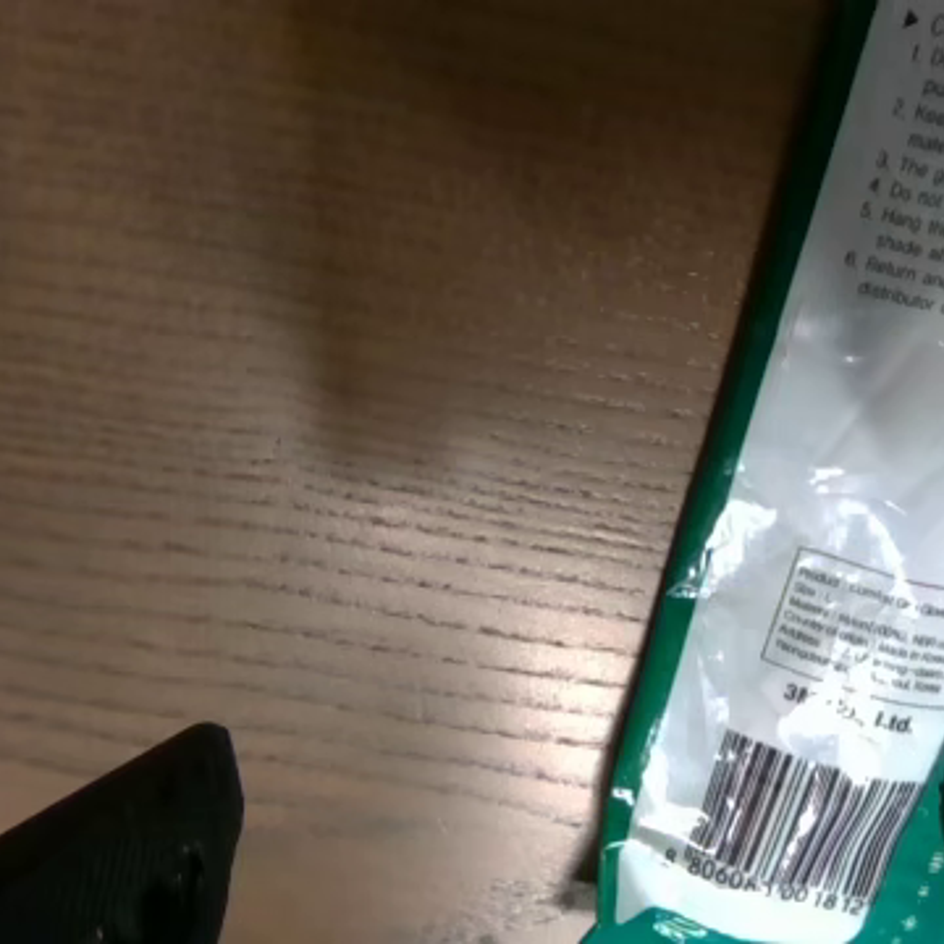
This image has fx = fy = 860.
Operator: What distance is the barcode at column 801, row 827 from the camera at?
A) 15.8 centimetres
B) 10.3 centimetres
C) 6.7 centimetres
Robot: A
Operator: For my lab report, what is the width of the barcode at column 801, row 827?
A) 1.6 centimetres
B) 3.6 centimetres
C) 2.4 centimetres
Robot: B
